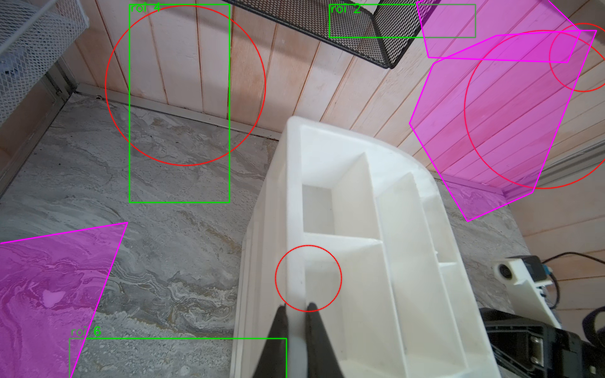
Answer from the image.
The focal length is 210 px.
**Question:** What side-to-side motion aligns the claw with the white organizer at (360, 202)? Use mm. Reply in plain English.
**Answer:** Close to 53 millimetres to the right.

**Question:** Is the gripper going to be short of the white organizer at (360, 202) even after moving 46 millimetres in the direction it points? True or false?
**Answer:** True

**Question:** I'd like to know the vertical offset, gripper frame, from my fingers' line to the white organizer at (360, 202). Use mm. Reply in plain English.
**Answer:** 1 millimetre up in the wrist view.

